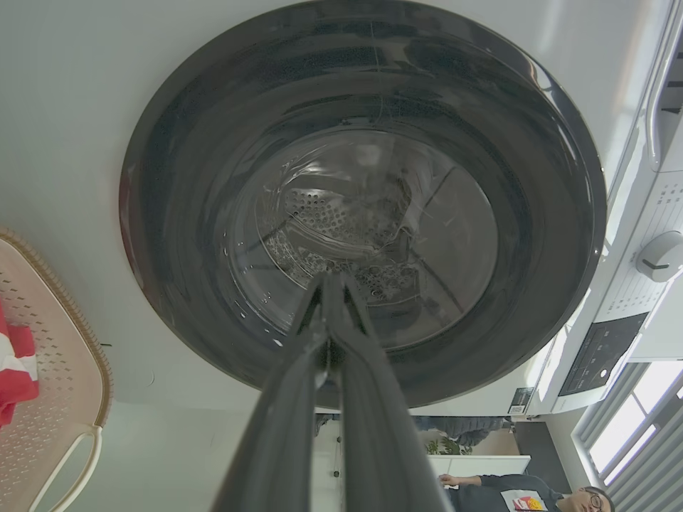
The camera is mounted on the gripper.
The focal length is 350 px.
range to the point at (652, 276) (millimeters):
390
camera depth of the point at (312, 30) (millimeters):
256
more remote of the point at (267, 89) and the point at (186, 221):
point at (186, 221)
